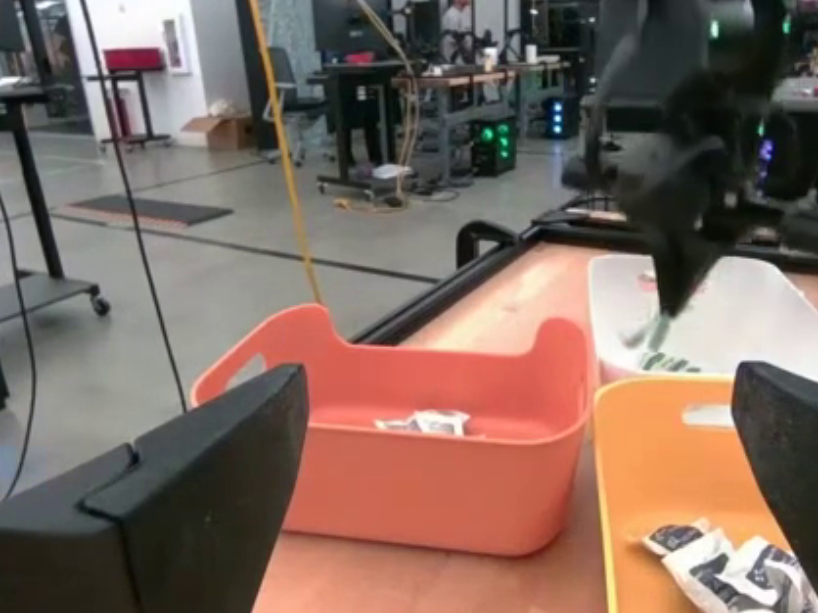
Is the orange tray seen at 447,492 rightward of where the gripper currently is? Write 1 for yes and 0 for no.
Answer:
0
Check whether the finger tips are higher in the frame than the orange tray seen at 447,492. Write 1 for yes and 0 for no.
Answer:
1
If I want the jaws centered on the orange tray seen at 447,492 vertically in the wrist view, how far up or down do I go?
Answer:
13.5 centimetres down
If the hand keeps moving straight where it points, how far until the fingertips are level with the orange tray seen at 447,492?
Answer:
13.7 centimetres
